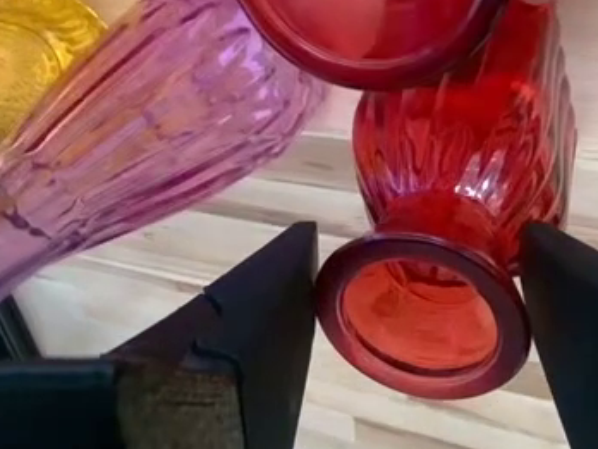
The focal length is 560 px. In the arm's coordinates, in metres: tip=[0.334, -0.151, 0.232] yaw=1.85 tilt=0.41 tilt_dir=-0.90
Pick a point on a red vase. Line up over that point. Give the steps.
Red vase: pixel (461, 140)
Where the gripper would land: (426, 244)
Gap right in the image ~ 0.003 m
Gap up in the image ~ 0.020 m
Image right, in the arm's axes = (cos(yaw), sin(yaw)) = (cos(1.85), sin(1.85)) = (-0.276, 0.961)
Image up, in the arm's axes = (-sin(yaw), cos(yaw)) = (-0.961, -0.276)
Move = gap right * image right + gap up * image up = 0.003 * (-0.276, 0.961) + 0.020 * (-0.961, -0.276) = (-0.020, -0.003) m
Target = tip + move = (0.334, -0.151) + (-0.020, -0.003) = (0.314, -0.154) m
Distance to move = sqrt((-0.020)**2 + (-0.003)**2) = 0.02022 m
Lined up before moving (within 0.02 m)? 0.02022 >= 0.02, so no
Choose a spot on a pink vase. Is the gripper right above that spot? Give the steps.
Pink vase: pixel (172, 114)
Where the gripper would land: (426, 244)
Gap right in the image ~ -0.077 m
Gap up in the image ~ 0.006 m
Image right, in the arm's axes = (cos(yaw), sin(yaw)) = (cos(1.85), sin(1.85)) = (-0.276, 0.961)
Image up, in the arm's axes = (-sin(yaw), cos(yaw)) = (-0.961, -0.276)
Move = gap right * image right + gap up * image up = -0.077 * (-0.276, 0.961) + 0.006 * (-0.961, -0.276) = (0.015, -0.076) m
Target = tip + move = (0.334, -0.151) + (0.015, -0.076) = (0.349, -0.227) m
Distance to move = sqrt(0.015**2 + (-0.076)**2) = 0.077 m
Lined up (within 0.02 m)? 0.077 >= 0.02, so no
